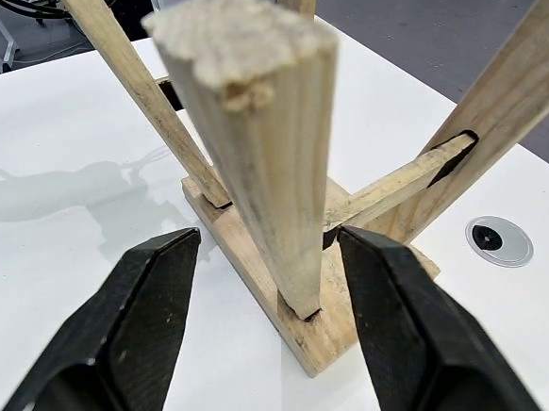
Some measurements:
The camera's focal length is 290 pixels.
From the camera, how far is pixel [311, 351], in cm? Depth: 19.3 cm.
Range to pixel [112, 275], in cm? I'd estimate 6.7 cm.
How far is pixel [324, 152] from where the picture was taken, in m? That's 0.065 m.
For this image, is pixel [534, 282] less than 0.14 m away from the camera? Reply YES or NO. NO.
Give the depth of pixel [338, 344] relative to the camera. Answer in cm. Maybe 19.4 cm.
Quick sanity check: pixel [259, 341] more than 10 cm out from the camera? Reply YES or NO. YES.
